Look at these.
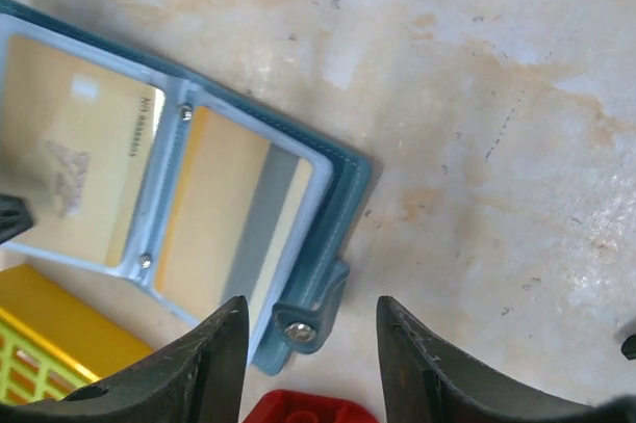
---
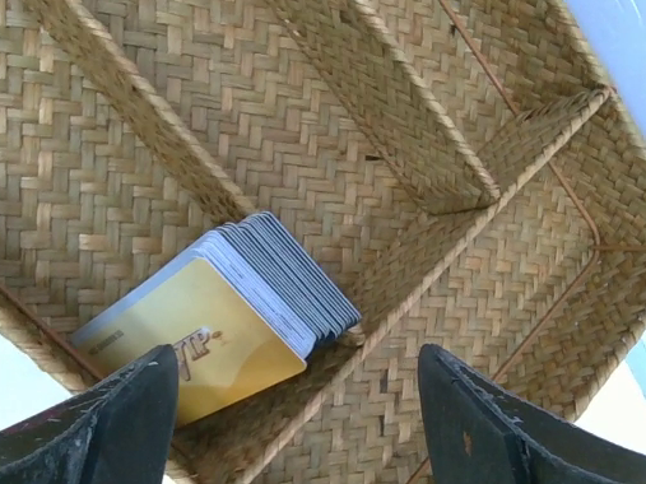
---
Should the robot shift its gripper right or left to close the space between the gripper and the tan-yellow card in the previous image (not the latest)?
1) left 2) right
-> 1)
